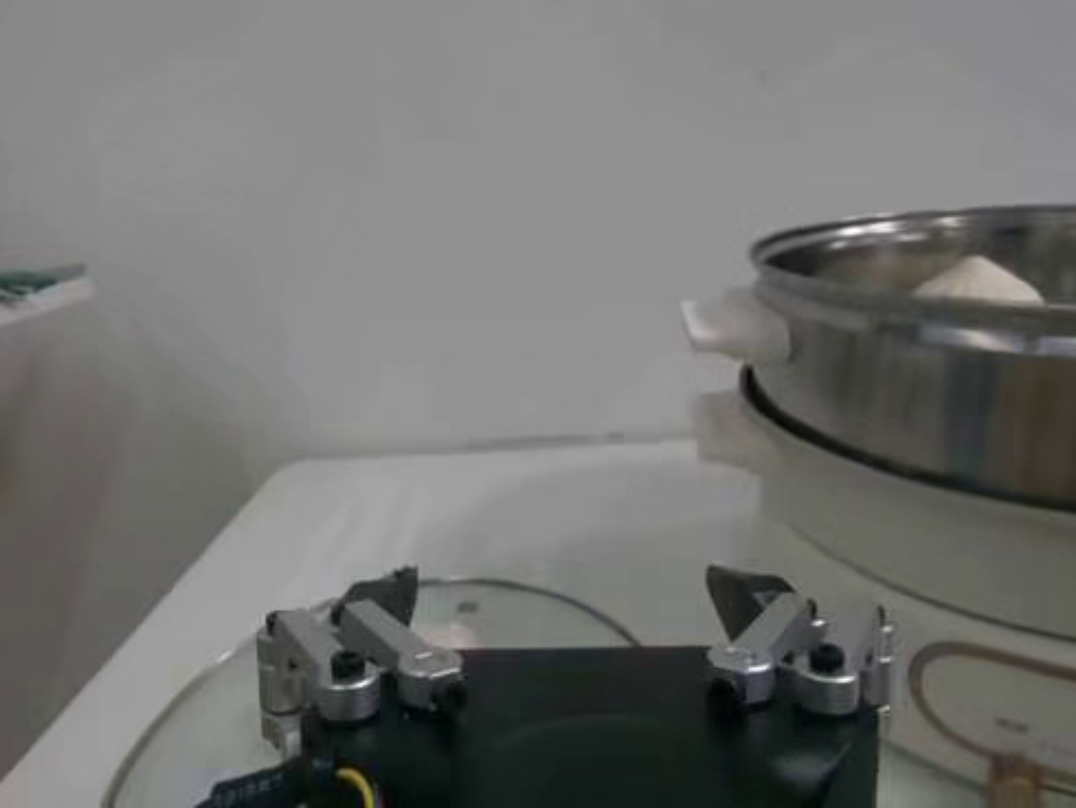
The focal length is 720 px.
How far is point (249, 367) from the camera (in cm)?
71.1
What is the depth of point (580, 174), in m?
0.63
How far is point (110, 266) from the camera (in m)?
0.68
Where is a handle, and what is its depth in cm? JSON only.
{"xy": [736, 330], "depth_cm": 33.4}
